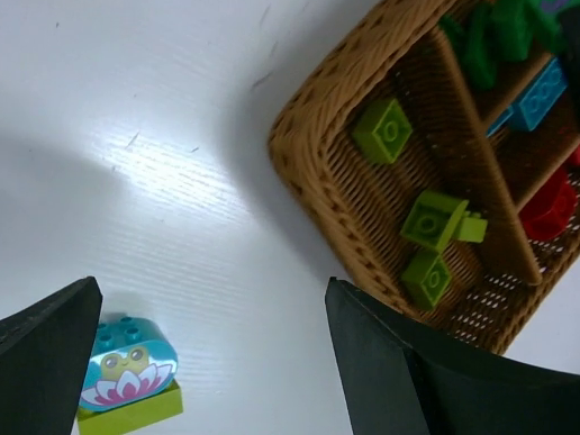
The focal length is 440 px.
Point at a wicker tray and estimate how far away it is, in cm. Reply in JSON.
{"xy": [398, 55], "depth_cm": 24.8}
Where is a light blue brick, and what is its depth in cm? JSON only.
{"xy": [535, 102], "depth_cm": 36.5}
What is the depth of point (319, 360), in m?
0.368
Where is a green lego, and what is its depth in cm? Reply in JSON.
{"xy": [382, 130], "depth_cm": 29.6}
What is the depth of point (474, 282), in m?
0.427
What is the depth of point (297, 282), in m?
0.337
